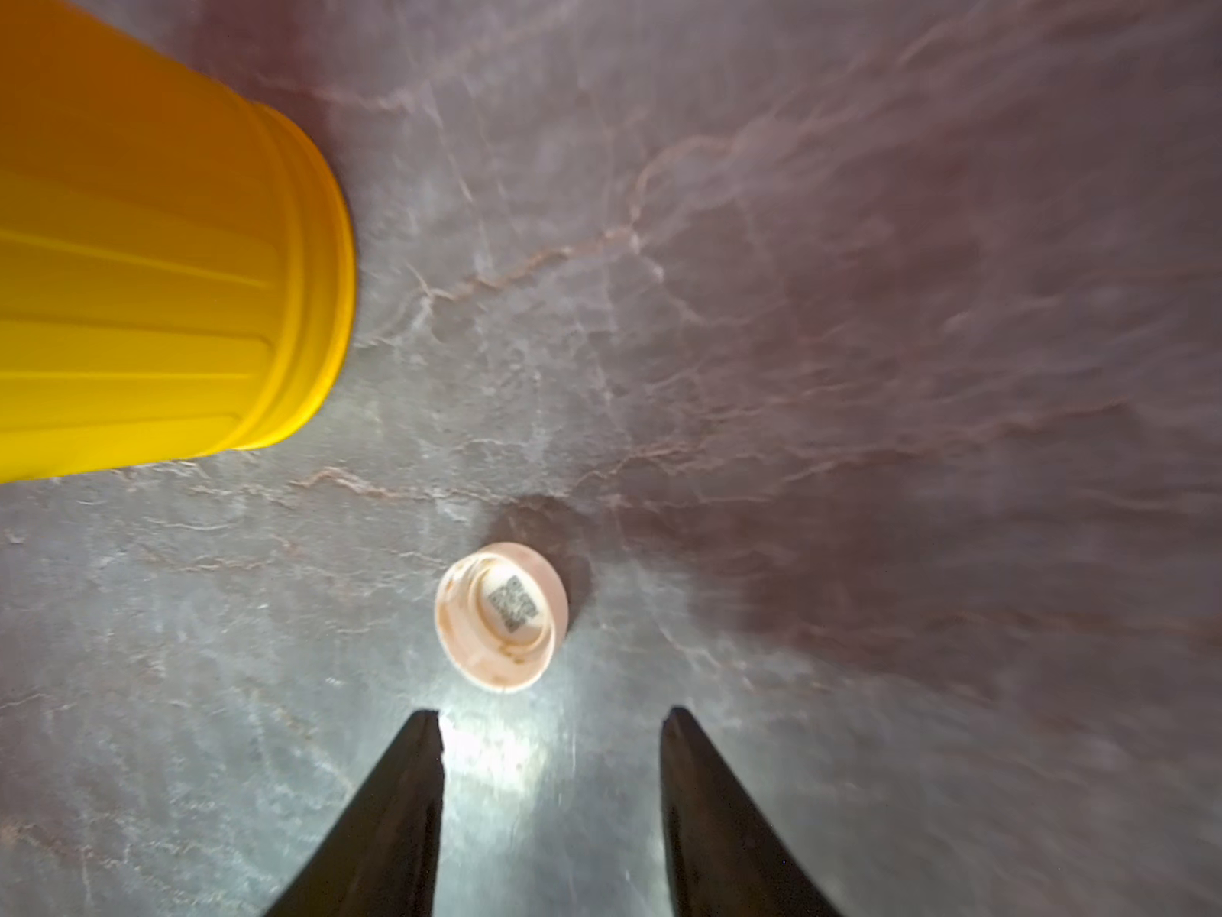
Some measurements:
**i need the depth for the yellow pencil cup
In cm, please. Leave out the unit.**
9

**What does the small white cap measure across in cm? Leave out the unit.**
3

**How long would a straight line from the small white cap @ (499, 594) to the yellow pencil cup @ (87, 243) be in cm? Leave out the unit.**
11

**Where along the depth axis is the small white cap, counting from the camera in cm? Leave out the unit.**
14

